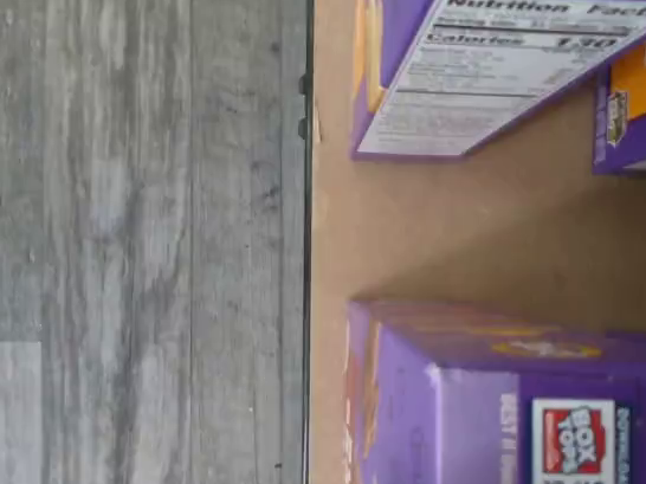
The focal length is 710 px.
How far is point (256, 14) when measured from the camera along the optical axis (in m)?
0.381

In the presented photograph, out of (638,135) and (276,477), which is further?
(276,477)

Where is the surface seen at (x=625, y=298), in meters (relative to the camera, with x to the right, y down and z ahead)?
(0.131, 0.025, 0.308)

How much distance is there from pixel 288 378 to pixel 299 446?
3.7 cm

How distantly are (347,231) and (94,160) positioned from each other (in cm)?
15.0

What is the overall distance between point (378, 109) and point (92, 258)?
220 millimetres

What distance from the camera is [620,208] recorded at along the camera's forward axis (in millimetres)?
309

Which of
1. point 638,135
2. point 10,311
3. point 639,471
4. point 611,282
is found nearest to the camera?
point 639,471

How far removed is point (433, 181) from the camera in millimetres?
310

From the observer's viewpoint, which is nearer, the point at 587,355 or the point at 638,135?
the point at 587,355

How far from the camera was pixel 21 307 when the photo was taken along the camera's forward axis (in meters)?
0.372

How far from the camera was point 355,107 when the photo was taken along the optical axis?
267 mm

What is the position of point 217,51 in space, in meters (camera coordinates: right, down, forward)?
(-0.056, -0.100, 0.379)

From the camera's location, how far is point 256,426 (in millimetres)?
375

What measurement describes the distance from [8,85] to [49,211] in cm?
6.8

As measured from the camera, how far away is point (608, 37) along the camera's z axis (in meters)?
0.134

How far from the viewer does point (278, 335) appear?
1.236 feet

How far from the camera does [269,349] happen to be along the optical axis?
1.235 ft

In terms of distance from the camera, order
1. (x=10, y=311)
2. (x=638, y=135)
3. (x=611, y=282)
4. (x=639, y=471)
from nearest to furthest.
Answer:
(x=639, y=471) → (x=638, y=135) → (x=611, y=282) → (x=10, y=311)

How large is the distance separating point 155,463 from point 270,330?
0.091 metres

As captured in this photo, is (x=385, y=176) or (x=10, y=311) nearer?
(x=385, y=176)

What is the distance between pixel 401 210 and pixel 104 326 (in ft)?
0.561

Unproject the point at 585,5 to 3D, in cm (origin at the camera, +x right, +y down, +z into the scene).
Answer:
(4.3, -3.9, 11.9)
